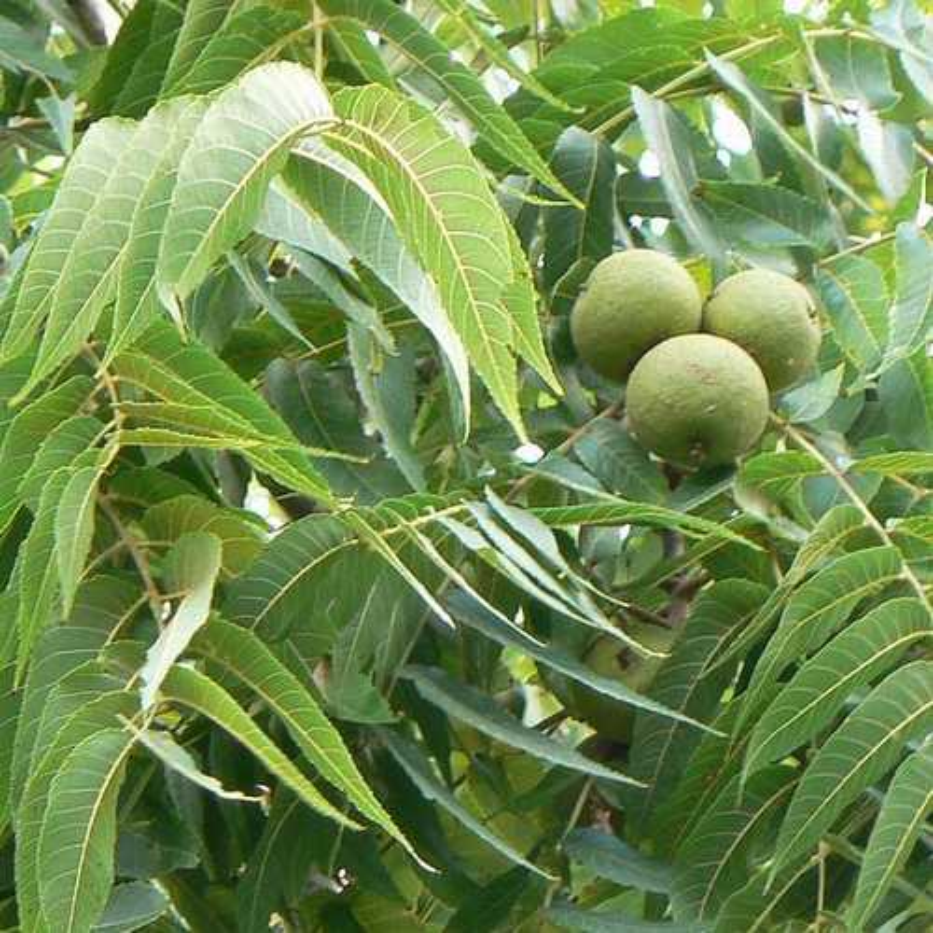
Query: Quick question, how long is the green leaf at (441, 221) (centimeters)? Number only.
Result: 11.2
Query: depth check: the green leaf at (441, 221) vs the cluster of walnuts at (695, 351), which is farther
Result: cluster of walnuts
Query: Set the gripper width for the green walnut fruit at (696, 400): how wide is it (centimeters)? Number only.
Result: 5.2
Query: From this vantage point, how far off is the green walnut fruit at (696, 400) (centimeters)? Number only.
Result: 118.0
